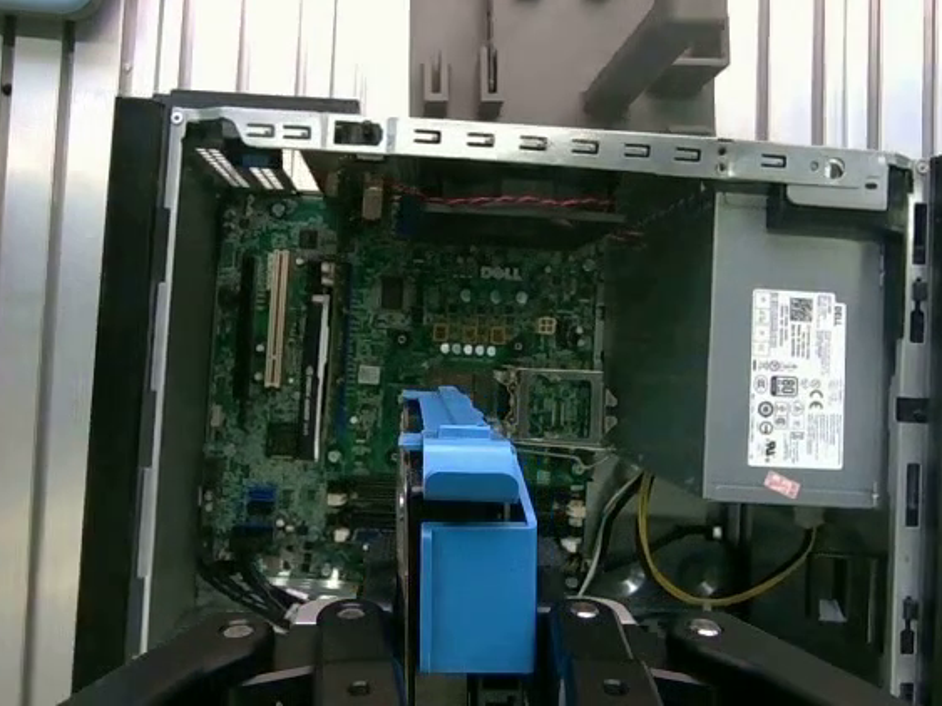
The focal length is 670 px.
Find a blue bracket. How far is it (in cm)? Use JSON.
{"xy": [477, 564], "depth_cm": 11.8}
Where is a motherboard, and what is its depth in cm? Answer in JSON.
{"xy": [307, 363], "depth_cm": 35.5}
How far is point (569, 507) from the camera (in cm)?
41.0
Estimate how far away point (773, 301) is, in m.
0.291
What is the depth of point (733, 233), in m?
0.292
